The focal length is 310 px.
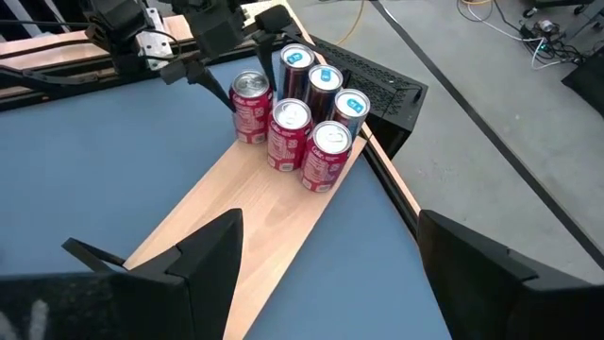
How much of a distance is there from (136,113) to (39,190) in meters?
0.200

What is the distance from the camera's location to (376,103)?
1.061 meters

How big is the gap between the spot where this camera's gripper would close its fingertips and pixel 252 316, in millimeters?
352

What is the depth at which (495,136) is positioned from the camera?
1812mm

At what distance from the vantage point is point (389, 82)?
43.94 inches

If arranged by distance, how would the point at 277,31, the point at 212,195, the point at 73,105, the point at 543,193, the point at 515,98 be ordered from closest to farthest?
1. the point at 277,31
2. the point at 212,195
3. the point at 73,105
4. the point at 543,193
5. the point at 515,98

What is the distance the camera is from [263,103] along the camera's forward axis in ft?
1.494

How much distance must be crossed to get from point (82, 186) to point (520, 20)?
10.509ft

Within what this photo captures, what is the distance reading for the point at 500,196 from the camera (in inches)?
62.94

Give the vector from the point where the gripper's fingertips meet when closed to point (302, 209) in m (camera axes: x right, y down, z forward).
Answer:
(-0.016, 0.042, 0.384)

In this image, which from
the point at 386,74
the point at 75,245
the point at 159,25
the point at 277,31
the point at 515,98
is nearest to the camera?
the point at 75,245

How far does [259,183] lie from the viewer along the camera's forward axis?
50.3cm

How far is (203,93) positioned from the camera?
24.60 inches

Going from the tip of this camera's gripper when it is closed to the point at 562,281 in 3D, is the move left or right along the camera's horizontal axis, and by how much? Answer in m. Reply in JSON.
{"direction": "right", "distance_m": 0.041}

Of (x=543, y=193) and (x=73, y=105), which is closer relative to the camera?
(x=73, y=105)

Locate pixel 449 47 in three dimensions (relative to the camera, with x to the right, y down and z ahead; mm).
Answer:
(1041, -897, 2191)

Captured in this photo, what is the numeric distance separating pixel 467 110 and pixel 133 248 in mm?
1980

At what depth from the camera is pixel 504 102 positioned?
197.8cm

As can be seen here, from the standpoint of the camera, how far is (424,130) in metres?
1.764

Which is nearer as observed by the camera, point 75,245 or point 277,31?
point 75,245

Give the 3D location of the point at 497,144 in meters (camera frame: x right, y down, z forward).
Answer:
(1.129, -0.157, 1.779)

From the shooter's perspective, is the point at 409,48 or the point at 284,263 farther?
the point at 409,48

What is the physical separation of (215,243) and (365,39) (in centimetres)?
227.3

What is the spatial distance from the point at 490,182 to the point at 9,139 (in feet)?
6.168

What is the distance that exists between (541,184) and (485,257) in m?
2.044

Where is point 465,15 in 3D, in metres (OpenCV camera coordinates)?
(1.283, -1.253, 2.422)

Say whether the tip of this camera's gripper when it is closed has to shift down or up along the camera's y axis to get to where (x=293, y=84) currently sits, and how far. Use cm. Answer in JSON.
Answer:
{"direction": "up", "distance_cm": 15.6}
